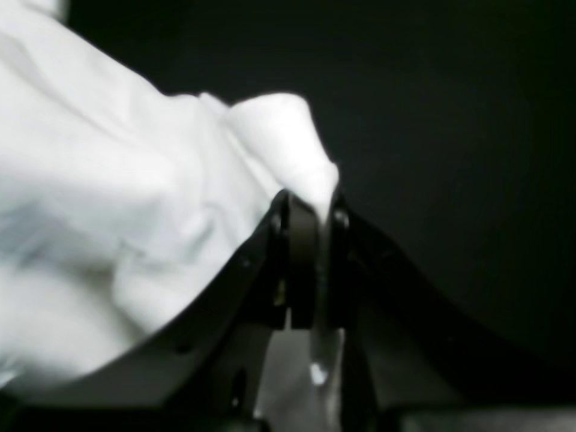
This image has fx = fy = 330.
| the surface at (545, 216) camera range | 9 in |
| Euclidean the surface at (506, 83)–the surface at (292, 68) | 7 in |
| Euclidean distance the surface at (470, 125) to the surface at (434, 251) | 5 in |
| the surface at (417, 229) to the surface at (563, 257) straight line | 4 in |
